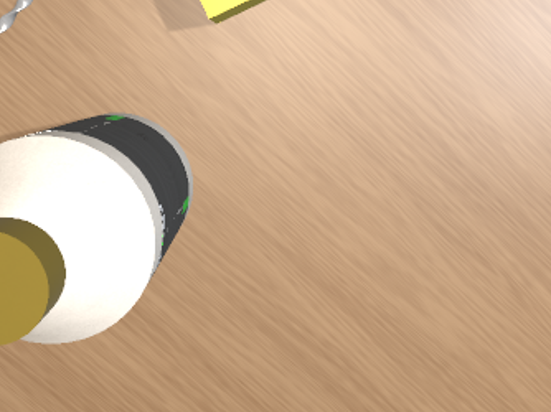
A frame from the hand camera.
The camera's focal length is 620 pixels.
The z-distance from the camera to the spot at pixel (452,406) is 31.7 cm.
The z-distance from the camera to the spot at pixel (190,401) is 31.5 cm.
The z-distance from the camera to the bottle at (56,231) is 17.4 cm.
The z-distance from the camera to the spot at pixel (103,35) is 27.6 cm.
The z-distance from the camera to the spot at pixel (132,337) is 30.8 cm.
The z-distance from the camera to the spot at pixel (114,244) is 18.7 cm.
